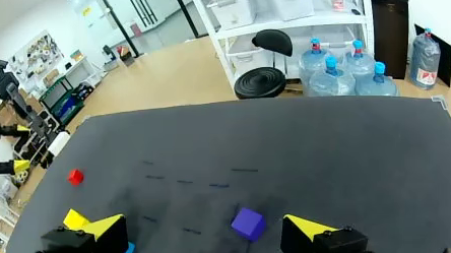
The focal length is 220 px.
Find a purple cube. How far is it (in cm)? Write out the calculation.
Location: (247, 223)
Opposite edges: (241, 236), (256, 211)
Size in pixels = √((256 − 241)² + (236 − 211)²) = 29 px
Actual size ≈ 3.5 cm
Distance from the camera = focal length × actual size / size in pixels = 220 × 3.5 / 29 = 26.6 cm
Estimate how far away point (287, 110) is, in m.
0.394
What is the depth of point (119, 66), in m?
4.347
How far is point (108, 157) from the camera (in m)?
0.531
